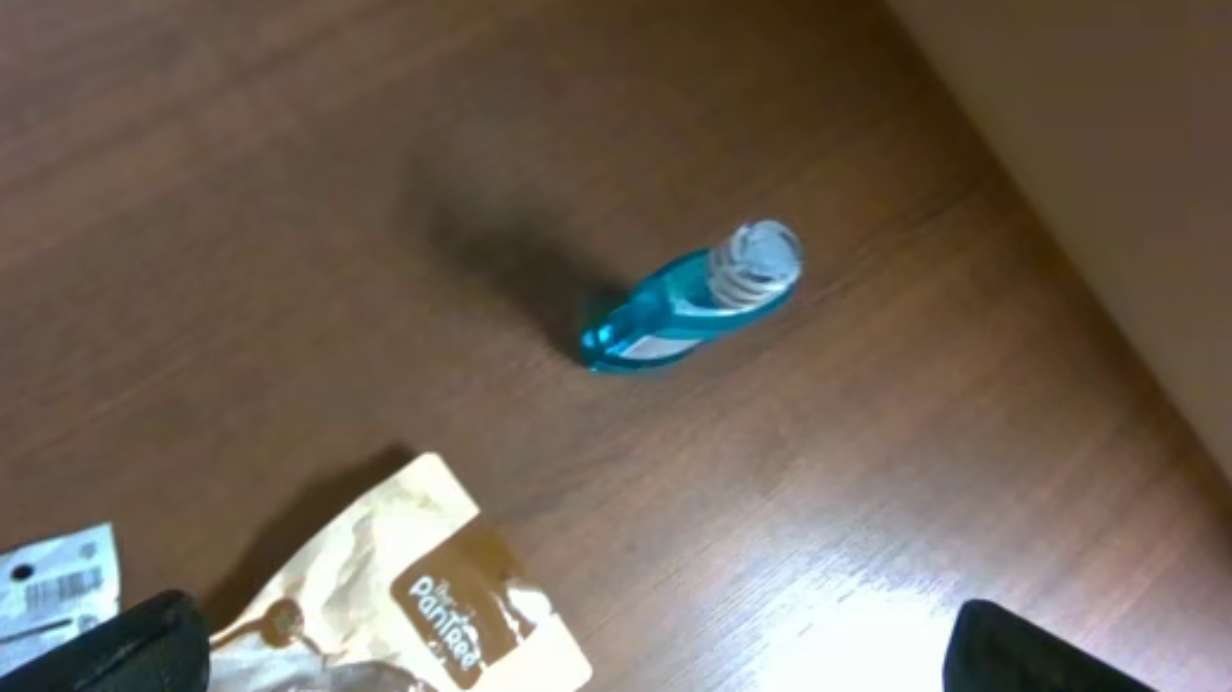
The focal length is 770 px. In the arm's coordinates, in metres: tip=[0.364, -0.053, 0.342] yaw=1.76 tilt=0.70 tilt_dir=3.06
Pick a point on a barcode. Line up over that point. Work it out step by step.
Barcode: at (74, 583)
Where the gripper would land: (439, 563)
Error right in the picture ≈ -0.176 m
Error up in the picture ≈ -0.012 m
Picture right, in the arm's axes = (cos(yaw), sin(yaw)) = (cos(1.76), sin(1.76)) = (-0.188, 0.982)
Picture up, in the arm's axes = (-sin(yaw), cos(yaw)) = (-0.982, -0.188)
Move = error right × picture right + error up × picture up = -0.176 × (-0.188, 0.982) + (-0.012) × (-0.982, -0.188) = (0.045, -0.171) m
New position = tip + move = (0.364, -0.053) + (0.045, -0.171) = (0.409, -0.224) m
Distance to move = √(0.045² + (-0.171)²) = 0.177 m
Lined up to begin with (within 0.02 m)? 0.177 ≥ 0.02, so no
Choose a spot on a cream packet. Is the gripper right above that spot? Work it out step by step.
Cream packet: at (398, 655)
Where the gripper would land: (439, 563)
Error right in the picture ≈ -0.019 m
Error up in the picture ≈ -0.045 m
Picture right, in the arm's axes = (cos(yaw), sin(yaw)) = (cos(1.76), sin(1.76)) = (-0.188, 0.982)
Picture up, in the arm's axes = (-sin(yaw), cos(yaw)) = (-0.982, -0.188)
Move = error right × picture right + error up × picture up = -0.019 × (-0.188, 0.982) + (-0.045) × (-0.982, -0.188) = (0.048, -0.010) m
New position = tip + move = (0.364, -0.053) + (0.048, -0.010) = (0.412, -0.063) m
Distance to move = √(0.048² + (-0.010)²) = 0.049 m
Lined up (within 0.02 m)? 0.049 ≥ 0.02, so no
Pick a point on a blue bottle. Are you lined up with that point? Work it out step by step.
Blue bottle: at (726, 284)
Where the gripper would land: (439, 563)
Error right in the picture ≈ 0.108 m
Error up in the picture ≈ 0.119 m
Picture right, in the arm's axes = (cos(yaw), sin(yaw)) = (cos(1.76), sin(1.76)) = (-0.188, 0.982)
Picture up, in the arm's axes = (-sin(yaw), cos(yaw)) = (-0.982, -0.188)
Move = error right × picture right + error up × picture up = 0.108 × (-0.188, 0.982) + 0.119 × (-0.982, -0.188) = (-0.137, 0.084) m
New position = tip + move = (0.364, -0.053) + (-0.137, 0.084) = (0.227, 0.031) m
Distance to move = √((-0.137)² + 0.084²) = 0.161 m
Lined up (within 0.02 m)? 0.161 ≥ 0.02, so no
